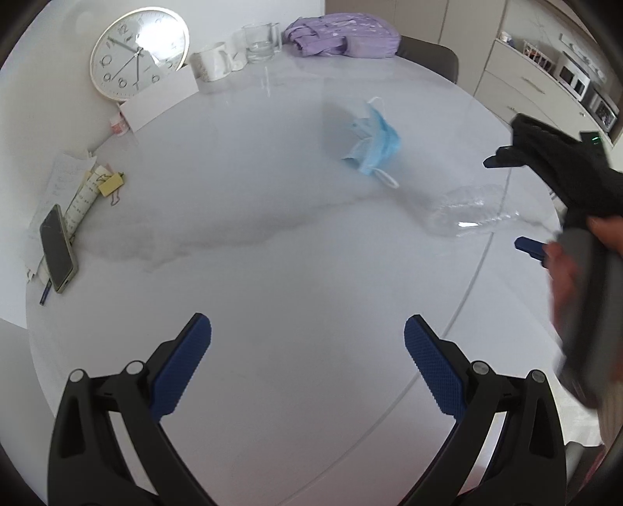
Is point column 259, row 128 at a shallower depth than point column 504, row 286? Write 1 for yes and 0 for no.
0
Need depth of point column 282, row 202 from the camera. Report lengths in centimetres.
Approximately 29 cm
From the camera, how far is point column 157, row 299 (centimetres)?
Approximately 24 cm
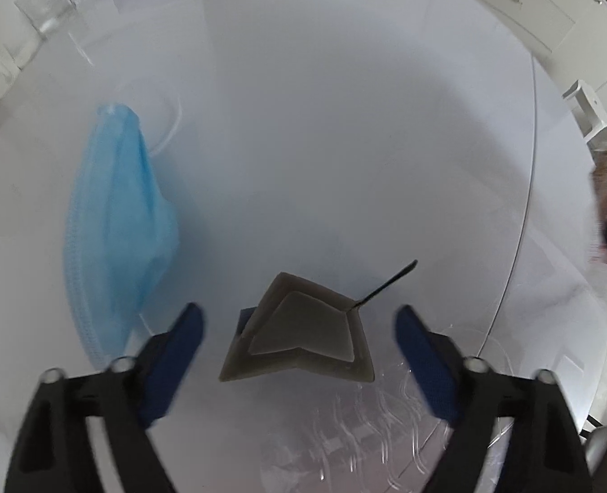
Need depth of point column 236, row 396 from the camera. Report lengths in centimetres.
Approximately 14 cm
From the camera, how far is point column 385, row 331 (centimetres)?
Approximately 15 cm
